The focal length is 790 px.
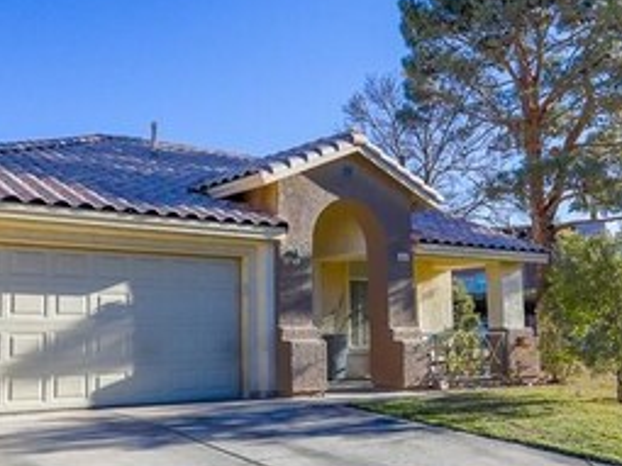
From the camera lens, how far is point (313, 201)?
13329 mm

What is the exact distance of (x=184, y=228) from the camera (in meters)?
11.5

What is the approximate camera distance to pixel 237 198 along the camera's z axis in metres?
13.2

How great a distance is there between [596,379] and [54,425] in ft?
38.6

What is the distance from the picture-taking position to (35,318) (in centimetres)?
1056

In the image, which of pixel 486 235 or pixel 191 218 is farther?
pixel 486 235

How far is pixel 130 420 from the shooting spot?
32.7 ft

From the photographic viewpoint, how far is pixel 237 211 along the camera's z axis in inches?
492

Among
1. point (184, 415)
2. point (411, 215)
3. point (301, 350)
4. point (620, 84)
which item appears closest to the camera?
point (184, 415)

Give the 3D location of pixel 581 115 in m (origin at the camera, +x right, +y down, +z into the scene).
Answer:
(7.23, -3.13, 21.15)

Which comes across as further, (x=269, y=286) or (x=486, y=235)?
(x=486, y=235)

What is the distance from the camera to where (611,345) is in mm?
12498

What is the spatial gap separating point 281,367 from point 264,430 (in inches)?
118

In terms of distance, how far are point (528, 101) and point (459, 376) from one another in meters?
9.69

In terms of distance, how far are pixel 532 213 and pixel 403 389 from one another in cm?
934

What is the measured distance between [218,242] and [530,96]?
479 inches

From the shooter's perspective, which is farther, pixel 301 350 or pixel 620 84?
pixel 620 84

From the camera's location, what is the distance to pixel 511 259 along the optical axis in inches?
669

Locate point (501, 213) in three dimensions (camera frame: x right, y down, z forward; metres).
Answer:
(6.84, -0.71, 28.52)

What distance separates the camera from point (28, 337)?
34.4 feet

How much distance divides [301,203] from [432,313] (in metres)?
6.66

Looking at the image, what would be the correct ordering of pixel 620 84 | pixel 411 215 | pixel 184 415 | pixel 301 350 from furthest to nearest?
pixel 620 84
pixel 411 215
pixel 301 350
pixel 184 415

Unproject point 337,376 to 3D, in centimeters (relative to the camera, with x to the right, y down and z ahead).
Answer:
(53, 283, 1570)
